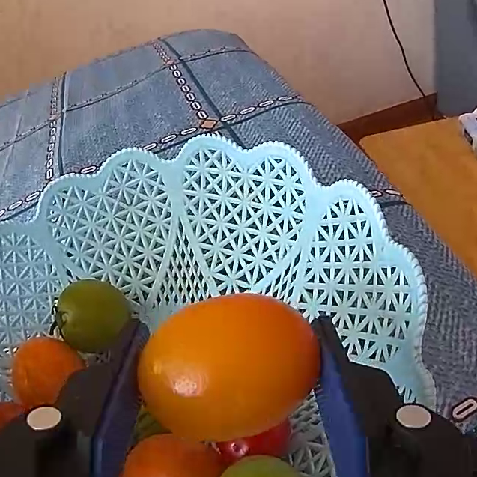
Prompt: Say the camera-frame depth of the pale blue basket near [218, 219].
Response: about 21.4 centimeters

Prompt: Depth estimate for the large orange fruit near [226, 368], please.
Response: about 9.3 centimeters

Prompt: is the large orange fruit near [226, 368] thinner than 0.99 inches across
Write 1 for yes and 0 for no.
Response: 0

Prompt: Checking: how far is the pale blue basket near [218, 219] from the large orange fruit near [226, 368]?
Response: about 12.4 centimeters

